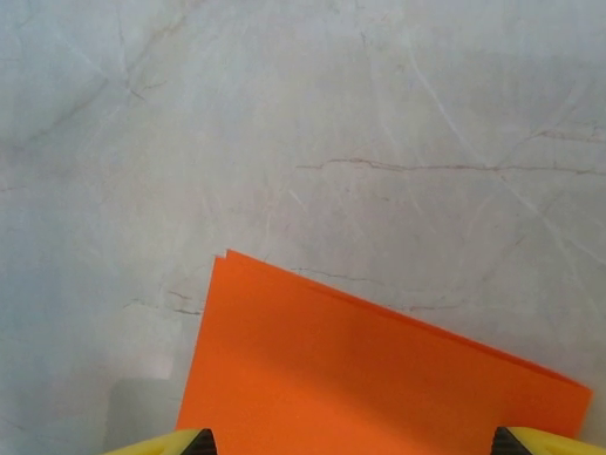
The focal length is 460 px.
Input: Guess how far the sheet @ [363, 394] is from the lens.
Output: 4.3 inches
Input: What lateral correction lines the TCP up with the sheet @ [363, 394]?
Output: right 0.1 inches
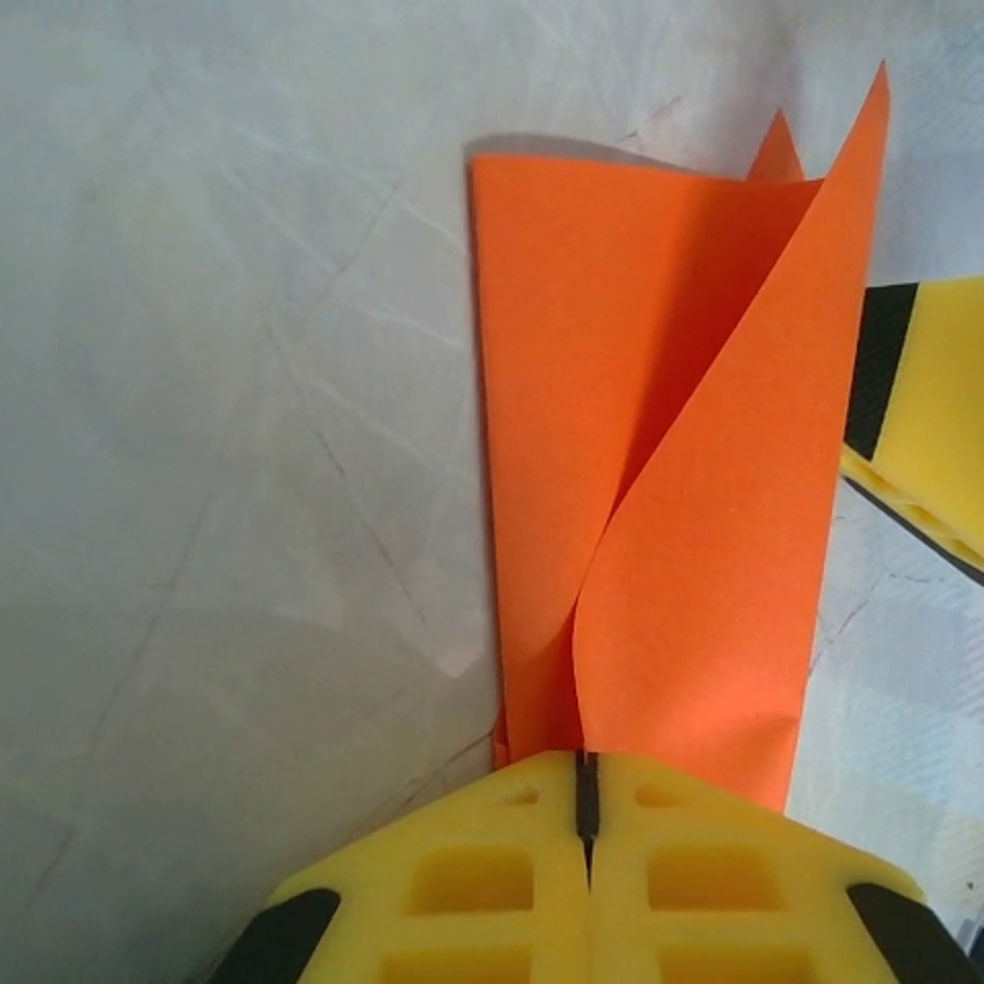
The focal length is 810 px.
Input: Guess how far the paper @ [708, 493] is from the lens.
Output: 3.9 inches
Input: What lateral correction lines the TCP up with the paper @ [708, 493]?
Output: right 0.6 inches
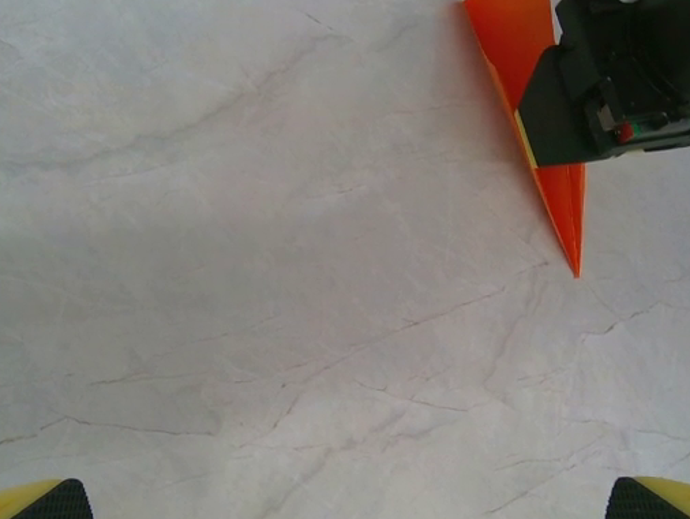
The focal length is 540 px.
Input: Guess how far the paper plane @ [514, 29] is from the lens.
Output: 12.5 inches
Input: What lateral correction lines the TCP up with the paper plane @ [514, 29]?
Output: right 4.0 inches
